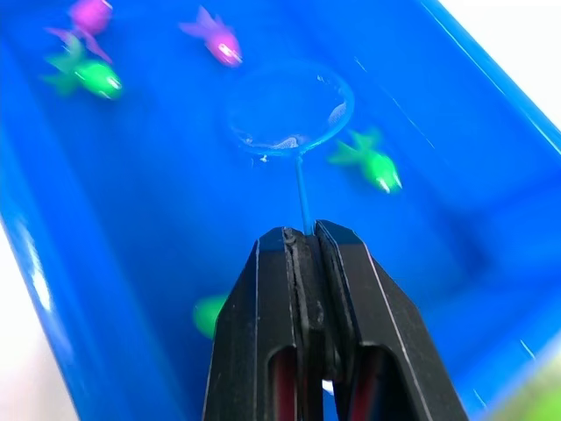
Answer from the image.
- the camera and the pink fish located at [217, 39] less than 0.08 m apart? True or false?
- False.
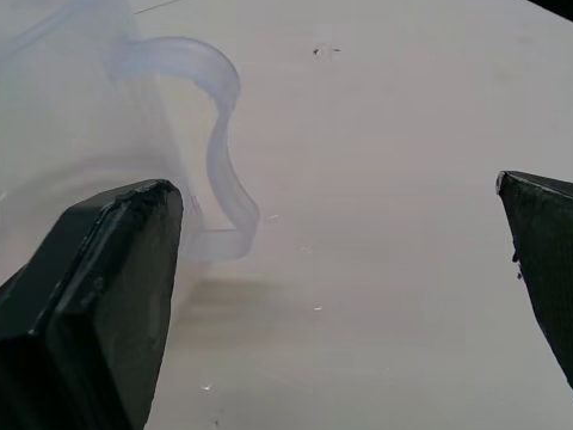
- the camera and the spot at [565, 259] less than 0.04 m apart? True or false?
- False.
